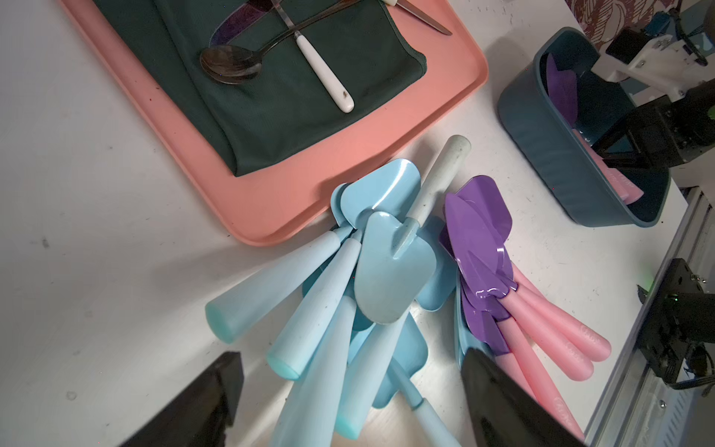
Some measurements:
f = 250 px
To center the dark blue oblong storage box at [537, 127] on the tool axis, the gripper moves 22.4 cm right and 4.2 cm up.
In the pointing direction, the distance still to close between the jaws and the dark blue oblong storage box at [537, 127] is 25.6 cm.
